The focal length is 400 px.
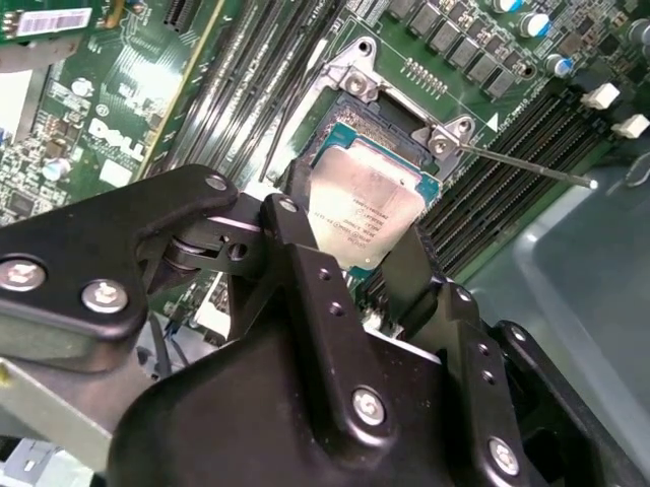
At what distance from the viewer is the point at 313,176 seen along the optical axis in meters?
0.145

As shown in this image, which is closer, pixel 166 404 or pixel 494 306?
pixel 166 404

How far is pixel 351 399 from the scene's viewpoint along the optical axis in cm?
6.3

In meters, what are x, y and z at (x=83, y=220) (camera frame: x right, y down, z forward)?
(-0.045, -0.004, 0.075)

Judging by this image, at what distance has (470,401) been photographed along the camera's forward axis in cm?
7.8

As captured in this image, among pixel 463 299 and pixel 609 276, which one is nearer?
pixel 463 299

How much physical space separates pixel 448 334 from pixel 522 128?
117 mm

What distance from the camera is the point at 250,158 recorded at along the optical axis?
19.0cm

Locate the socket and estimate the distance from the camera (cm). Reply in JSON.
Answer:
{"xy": [381, 127], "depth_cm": 18.0}

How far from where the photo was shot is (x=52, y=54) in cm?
13.6

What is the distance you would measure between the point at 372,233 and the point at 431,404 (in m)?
0.084

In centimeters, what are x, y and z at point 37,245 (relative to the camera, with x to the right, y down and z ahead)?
(-4.7, 0.1, 6.5)

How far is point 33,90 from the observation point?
6.81 inches

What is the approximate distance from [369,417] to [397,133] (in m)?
0.143

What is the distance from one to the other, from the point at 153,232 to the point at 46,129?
149 mm

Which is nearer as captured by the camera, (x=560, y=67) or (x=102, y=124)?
(x=560, y=67)

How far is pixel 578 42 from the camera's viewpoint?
159mm

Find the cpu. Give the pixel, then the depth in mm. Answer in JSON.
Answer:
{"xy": [369, 202], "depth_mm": 150}

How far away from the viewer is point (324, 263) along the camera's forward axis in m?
0.093
